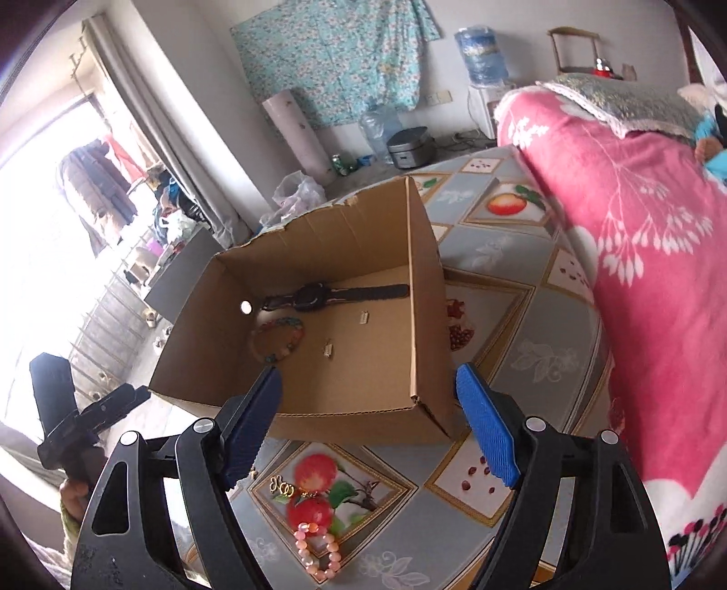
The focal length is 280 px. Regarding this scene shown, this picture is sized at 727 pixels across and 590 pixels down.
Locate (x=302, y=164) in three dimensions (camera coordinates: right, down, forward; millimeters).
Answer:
(-511, -994, 1859)

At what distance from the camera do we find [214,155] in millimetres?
1444

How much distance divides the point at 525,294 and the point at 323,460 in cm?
25.7

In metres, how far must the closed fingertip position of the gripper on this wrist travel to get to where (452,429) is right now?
0.110

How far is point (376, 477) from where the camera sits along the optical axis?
0.677ft

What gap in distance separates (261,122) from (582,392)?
7.582 feet

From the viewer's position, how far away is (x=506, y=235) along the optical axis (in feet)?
1.010

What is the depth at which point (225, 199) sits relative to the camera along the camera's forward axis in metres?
1.718

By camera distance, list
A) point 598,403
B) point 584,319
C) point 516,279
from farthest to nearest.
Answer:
1. point 516,279
2. point 584,319
3. point 598,403

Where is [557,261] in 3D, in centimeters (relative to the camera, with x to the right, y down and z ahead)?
(20.1, -4.1, 25.1)

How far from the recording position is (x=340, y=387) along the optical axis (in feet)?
0.921

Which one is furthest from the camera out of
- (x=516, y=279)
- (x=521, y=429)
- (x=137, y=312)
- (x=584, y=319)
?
(x=137, y=312)

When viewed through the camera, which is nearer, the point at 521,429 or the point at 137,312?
the point at 521,429

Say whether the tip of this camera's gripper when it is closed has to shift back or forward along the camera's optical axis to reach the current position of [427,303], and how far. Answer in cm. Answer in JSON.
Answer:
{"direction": "forward", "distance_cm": 5.6}

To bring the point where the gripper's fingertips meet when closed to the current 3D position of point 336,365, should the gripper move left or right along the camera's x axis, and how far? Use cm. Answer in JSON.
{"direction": "left", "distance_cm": 4.0}

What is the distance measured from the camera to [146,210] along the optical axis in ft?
6.525

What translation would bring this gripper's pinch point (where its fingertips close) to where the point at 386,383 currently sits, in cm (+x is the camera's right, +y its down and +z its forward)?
(1.4, 4.5, 13.3)

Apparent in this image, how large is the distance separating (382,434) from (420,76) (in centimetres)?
201.2

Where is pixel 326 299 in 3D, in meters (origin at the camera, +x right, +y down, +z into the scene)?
(-0.059, 0.001, 0.363)

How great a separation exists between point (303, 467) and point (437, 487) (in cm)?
13.4

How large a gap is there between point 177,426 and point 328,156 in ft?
6.865

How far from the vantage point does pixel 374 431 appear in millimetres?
167

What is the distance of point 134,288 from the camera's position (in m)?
1.683

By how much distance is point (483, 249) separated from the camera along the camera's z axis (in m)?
0.312

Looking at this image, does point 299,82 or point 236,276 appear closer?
point 236,276

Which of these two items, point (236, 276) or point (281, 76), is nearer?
point (236, 276)

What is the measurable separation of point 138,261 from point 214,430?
200.3cm
